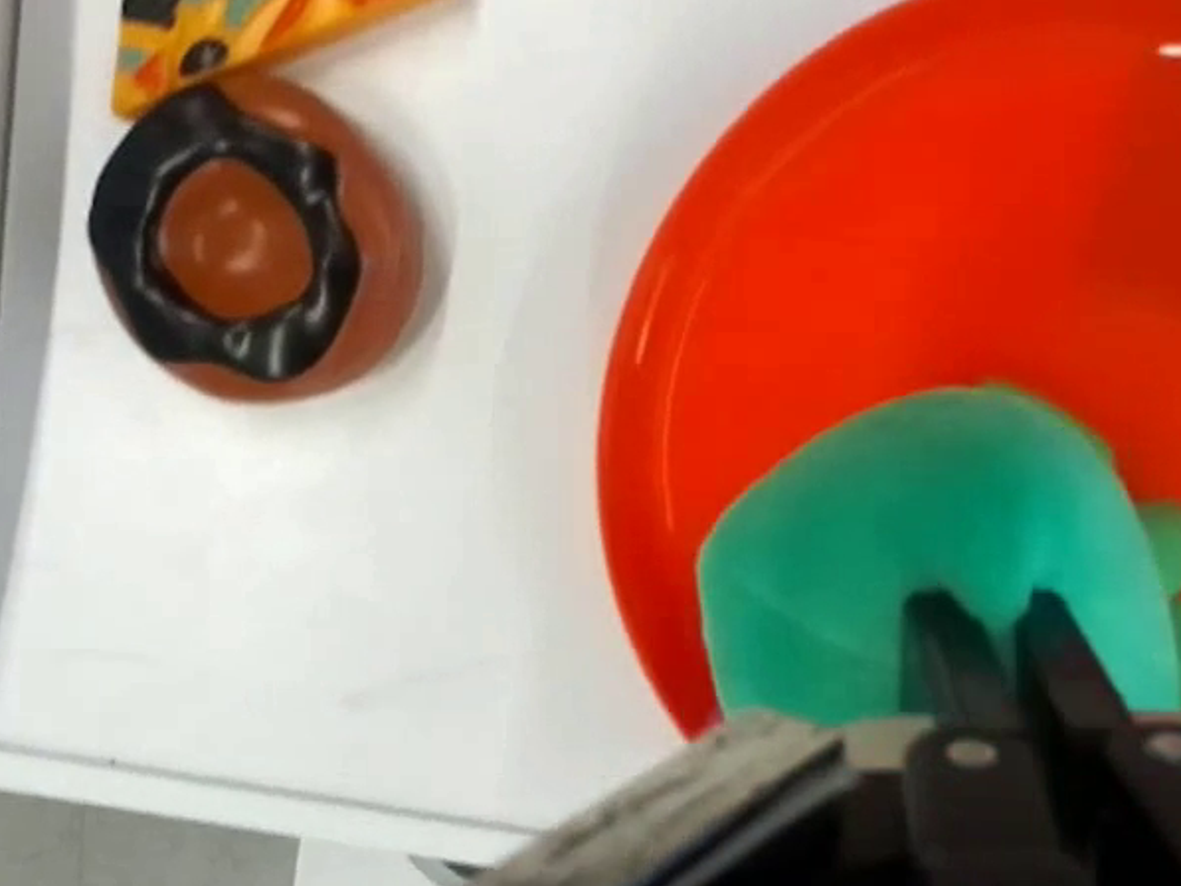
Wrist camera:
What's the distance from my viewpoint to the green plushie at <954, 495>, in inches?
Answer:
6.6 inches.
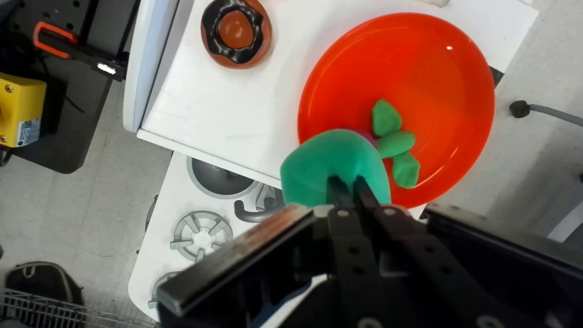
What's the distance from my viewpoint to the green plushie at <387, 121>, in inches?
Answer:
12.2 inches.
